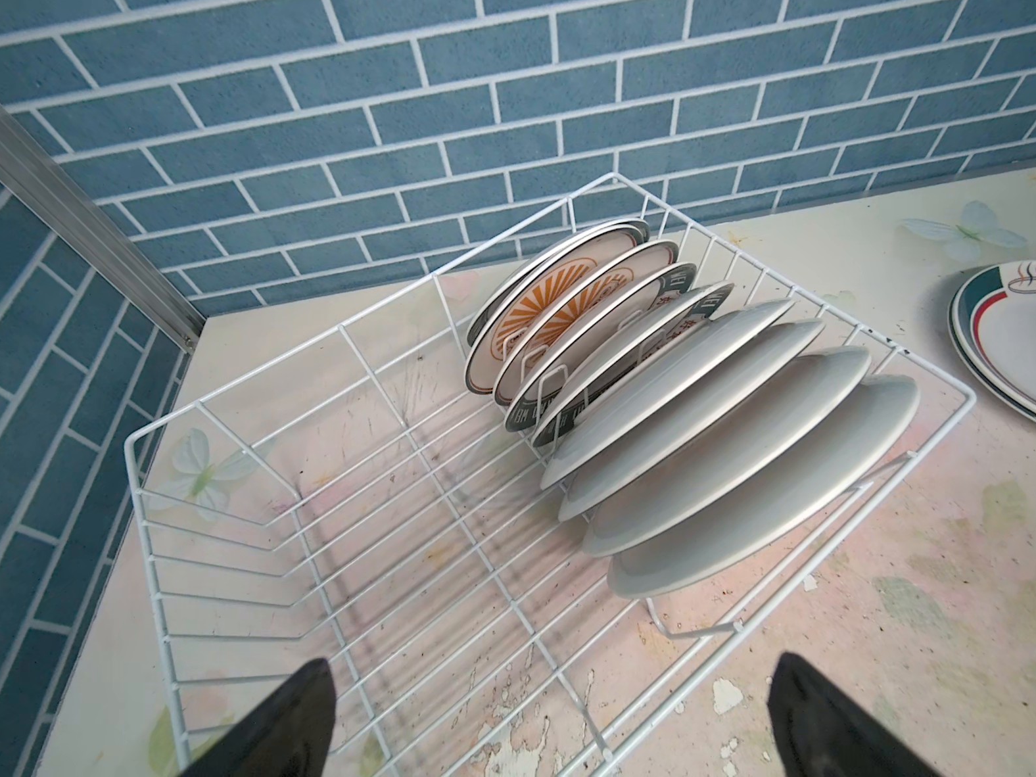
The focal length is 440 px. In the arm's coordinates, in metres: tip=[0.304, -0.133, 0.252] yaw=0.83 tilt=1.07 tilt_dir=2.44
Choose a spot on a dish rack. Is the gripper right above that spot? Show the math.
Dish rack: at (349, 528)
Spot straight below the gripper: (565, 725)
Gap right in the image: about -0.184 m
Gap up in the image: about 0.136 m
Image right, in the arm's axes = (cos(yaw), sin(yaw)) = (cos(0.83), sin(0.83)) = (0.675, 0.738)
Image up, in the arm's axes = (-sin(yaw), cos(yaw)) = (-0.738, 0.675)
Move = gap right * image right + gap up * image up = -0.184 * (0.675, 0.738) + 0.136 * (-0.738, 0.675) = (-0.225, -0.044) m
Target = tip + move = (0.304, -0.133) + (-0.225, -0.044) = (0.079, -0.177) m
Distance to move = sqrt((-0.225)^2 + (-0.044)^2) = 0.229 m
Lined up (within 0.02 m)? 0.229 >= 0.02, so no
